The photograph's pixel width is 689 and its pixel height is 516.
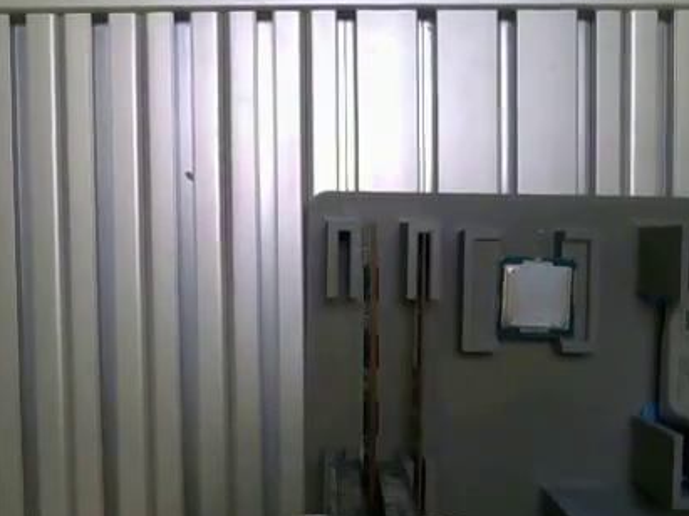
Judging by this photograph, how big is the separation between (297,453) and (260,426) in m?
0.02

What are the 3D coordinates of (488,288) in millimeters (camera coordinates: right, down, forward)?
(66, 14, 307)

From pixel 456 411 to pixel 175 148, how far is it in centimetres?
18.4

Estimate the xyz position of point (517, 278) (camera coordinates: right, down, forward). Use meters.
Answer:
(0.078, 0.010, 0.305)

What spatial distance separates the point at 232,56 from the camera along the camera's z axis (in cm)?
31.8

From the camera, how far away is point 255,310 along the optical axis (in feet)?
1.05

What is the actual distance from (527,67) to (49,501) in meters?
0.32

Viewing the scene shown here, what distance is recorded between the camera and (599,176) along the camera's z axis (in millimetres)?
326

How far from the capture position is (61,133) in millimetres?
314

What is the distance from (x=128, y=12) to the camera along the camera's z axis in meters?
0.32

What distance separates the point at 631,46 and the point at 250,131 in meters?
0.19

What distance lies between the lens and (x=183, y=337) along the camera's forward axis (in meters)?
0.32

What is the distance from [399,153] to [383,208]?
1.17 inches

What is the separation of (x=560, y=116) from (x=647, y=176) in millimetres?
52

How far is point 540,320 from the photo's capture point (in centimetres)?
30.7

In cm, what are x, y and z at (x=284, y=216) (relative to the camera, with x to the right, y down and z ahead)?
(-2.9, -2.0, 31.9)

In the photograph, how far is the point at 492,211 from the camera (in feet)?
1.03

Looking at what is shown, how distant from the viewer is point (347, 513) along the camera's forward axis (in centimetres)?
12.6
